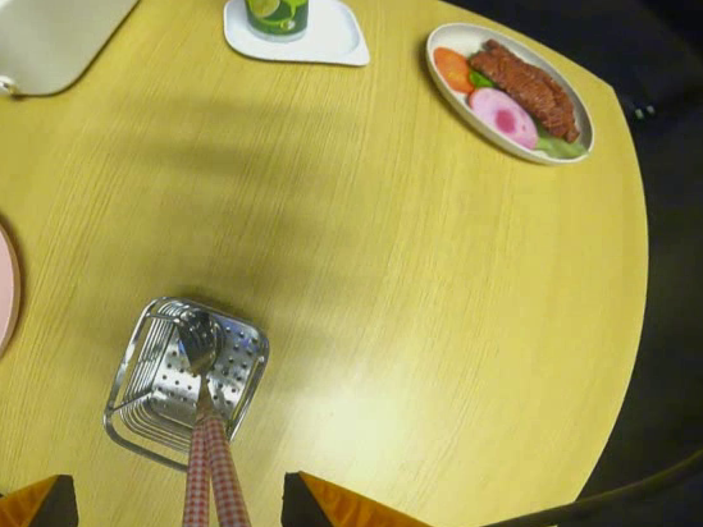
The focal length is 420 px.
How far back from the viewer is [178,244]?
1.031 ft

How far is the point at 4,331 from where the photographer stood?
253 millimetres

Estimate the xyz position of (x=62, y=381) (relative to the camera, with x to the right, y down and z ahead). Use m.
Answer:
(-0.235, 0.112, 0.273)

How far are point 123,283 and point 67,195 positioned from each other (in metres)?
0.115

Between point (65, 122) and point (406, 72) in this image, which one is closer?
point (65, 122)

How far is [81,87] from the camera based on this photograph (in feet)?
1.112

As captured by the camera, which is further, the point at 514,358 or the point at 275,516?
the point at 514,358

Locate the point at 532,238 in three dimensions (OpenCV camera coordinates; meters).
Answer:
(0.172, -0.032, 0.366)

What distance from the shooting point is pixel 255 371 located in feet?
0.955

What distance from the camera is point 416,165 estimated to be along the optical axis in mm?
360

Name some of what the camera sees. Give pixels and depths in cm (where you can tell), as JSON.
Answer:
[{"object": "tabletop", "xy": [377, 333], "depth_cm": 32.4}, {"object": "wire cutlery holder", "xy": [185, 377]}]

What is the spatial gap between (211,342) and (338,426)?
12.5 centimetres

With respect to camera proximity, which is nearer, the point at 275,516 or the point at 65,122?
the point at 275,516

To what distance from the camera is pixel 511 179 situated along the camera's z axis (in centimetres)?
37.5

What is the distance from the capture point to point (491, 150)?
379mm

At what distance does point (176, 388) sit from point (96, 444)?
10.1cm

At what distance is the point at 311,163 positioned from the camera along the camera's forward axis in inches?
13.64

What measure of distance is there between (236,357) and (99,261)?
151 mm
